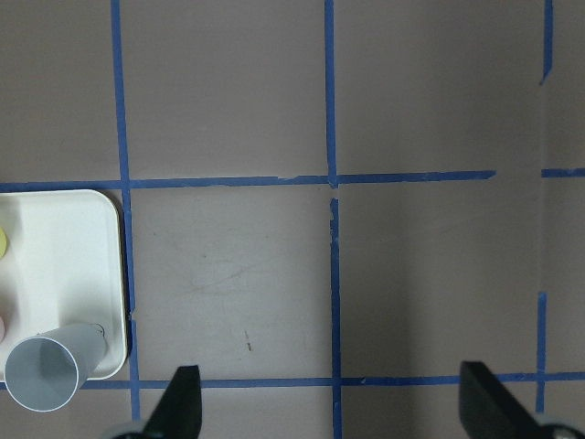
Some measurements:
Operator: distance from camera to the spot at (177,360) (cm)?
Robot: 50.6 centimeters
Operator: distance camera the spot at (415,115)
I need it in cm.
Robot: 48.0 centimeters
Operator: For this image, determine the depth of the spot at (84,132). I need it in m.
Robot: 0.487 meters
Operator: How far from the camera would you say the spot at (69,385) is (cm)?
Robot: 45.5 centimeters
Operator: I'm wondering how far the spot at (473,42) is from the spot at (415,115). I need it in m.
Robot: 0.102 meters
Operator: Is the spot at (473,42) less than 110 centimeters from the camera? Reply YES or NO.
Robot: YES
